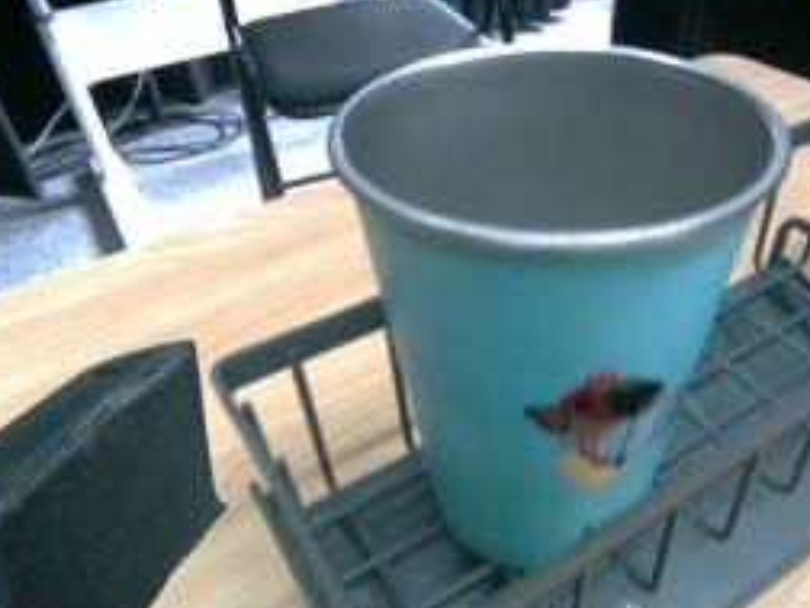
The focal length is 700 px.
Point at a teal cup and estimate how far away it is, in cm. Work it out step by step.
Position in the image: (557, 175)
Endpoints: (530, 52), (658, 464)
Size in pixels = √((658 - 530)² + (464 - 52)²) = 431 px
Actual size ≈ 10.1 cm
Distance = focal length × actual size / size in pixels = 700 × 10.1 / 431 = 16.4 cm
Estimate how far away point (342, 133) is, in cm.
13.1
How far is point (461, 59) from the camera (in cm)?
16.0
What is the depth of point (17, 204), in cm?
165.3
